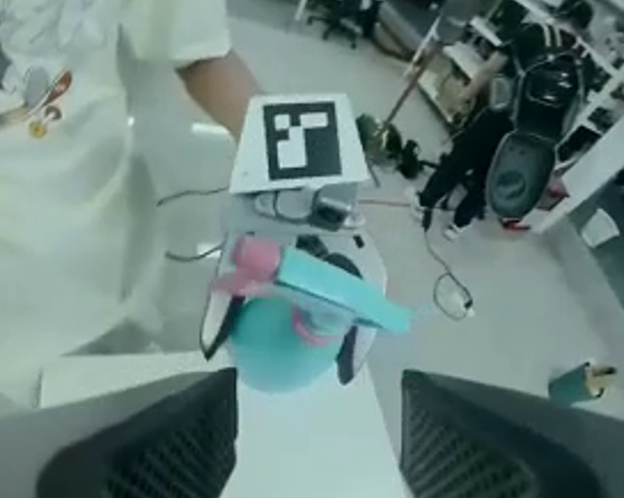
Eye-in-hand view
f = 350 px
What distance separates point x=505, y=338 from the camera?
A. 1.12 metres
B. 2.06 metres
B.
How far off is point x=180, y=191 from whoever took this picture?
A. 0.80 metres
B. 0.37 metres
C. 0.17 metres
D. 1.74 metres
D.
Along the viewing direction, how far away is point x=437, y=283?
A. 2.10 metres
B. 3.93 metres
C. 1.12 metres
A.
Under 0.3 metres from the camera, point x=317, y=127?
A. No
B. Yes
B.
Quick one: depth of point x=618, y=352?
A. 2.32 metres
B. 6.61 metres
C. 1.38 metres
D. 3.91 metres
A.
